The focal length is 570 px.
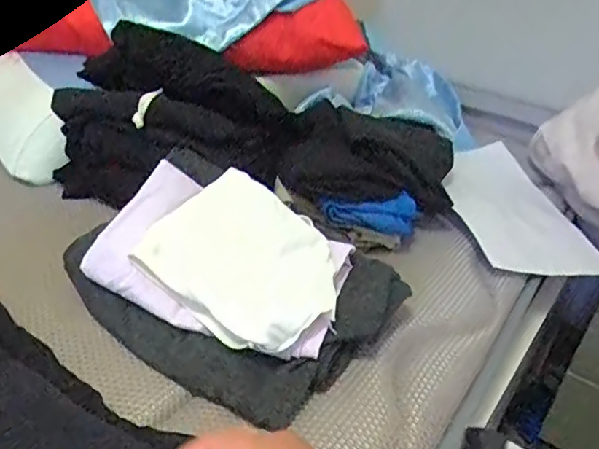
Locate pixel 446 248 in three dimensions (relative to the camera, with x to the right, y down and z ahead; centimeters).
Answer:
(16.9, 2.7, 65.8)

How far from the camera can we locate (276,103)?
0.658 metres

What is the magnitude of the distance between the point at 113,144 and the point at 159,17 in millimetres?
222

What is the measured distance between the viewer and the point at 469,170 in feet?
2.482

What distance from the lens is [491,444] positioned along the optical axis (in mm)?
335

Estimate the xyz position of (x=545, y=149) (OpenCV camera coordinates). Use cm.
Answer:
(33.0, -10.1, 76.7)

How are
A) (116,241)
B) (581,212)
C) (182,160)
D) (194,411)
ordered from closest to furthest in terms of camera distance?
(194,411), (116,241), (182,160), (581,212)

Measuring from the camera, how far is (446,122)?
0.862 meters

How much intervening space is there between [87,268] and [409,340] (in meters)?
0.304

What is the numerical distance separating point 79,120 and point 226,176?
233mm

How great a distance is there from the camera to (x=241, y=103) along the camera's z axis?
659 mm

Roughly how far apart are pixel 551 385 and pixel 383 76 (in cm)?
53.5

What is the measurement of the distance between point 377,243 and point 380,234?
16 millimetres

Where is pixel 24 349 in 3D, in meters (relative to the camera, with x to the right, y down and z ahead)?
(-0.207, 0.094, 0.430)

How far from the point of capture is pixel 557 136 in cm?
72.2

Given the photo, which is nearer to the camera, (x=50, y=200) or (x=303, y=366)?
(x=303, y=366)

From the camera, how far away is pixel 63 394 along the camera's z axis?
16.05 inches

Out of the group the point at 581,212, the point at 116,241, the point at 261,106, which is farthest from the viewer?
the point at 581,212

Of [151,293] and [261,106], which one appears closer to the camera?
[151,293]

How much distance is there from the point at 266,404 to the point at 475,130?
628 mm

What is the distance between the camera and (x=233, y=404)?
448 millimetres

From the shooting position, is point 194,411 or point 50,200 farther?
point 50,200

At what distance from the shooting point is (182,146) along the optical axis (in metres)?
0.596
